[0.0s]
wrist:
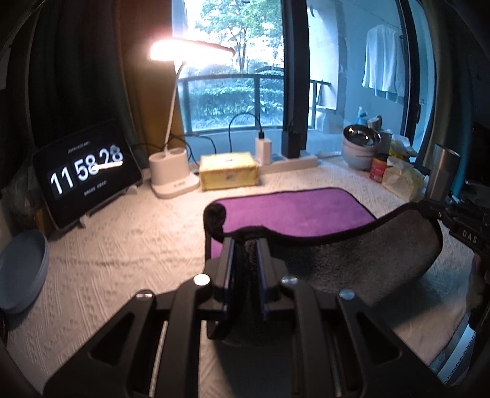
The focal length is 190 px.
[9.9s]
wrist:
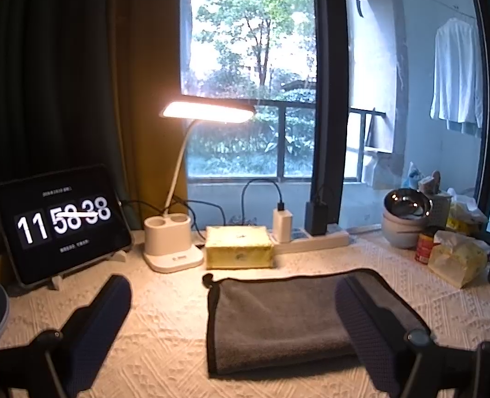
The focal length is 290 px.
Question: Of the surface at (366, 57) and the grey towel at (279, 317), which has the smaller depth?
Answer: the grey towel at (279, 317)

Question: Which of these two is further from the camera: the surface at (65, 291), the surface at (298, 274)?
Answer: the surface at (298, 274)

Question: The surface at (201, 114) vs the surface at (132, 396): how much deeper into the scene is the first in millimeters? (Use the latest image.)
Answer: around 162 millimetres

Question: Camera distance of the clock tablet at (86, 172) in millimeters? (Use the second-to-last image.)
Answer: around 291 millimetres

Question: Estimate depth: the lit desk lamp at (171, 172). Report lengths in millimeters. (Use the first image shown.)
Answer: around 385 millimetres

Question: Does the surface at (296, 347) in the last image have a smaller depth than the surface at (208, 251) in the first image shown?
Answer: nope

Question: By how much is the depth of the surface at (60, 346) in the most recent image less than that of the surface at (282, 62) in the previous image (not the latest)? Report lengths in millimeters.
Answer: 464 millimetres

